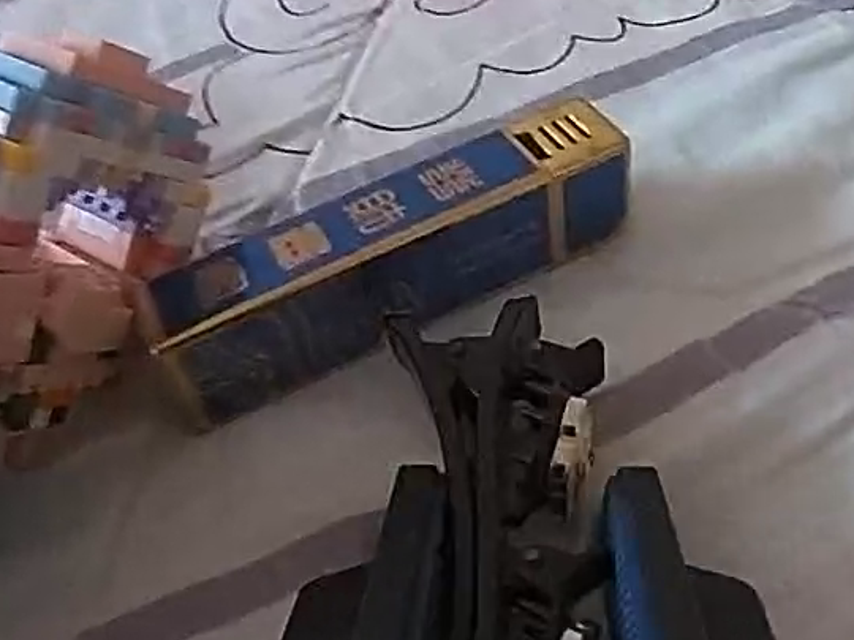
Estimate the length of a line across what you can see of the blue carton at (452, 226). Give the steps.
Real size ~ 7.7 cm
Edge pixels: (162, 365), (630, 141)
Size in pixels = sqrt((630 - 162)**2 + (365 - 141)**2) = 519 px
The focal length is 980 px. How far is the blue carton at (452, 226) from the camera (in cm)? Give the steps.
Depth = focal length * real size / size in pixels = 980 * 7.7 / 519 = 14.5 cm
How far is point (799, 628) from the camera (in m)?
0.110
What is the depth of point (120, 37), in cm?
21.4
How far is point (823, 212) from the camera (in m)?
0.162
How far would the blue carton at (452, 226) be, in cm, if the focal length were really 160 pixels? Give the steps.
Depth = focal length * real size / size in pixels = 160 * 7.7 / 519 = 2.4 cm
